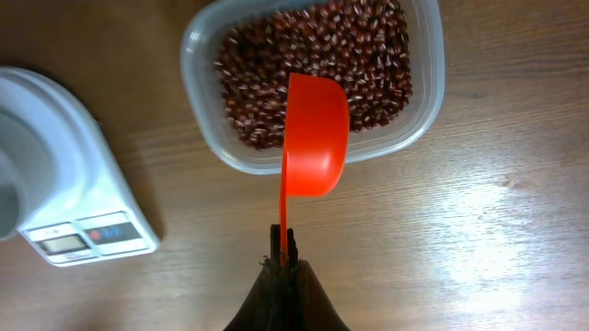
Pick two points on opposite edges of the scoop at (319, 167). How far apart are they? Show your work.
True size ≈ 2.5 cm
Opposite edges: (283, 164), (342, 169)
Size in pixels = sqrt((342 - 283)^2 + (169 - 164)^2) = 59 px
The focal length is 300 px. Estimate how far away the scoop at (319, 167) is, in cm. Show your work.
Distance = focal length * true size / size in pixels = 300 * 2.5 / 59 = 12.7 cm
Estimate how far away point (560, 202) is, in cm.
26.8
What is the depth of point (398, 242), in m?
0.306
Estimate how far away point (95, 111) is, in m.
0.297
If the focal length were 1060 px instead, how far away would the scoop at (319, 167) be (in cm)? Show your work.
Distance = focal length * true size / size in pixels = 1060 * 2.5 / 59 = 44.9 cm
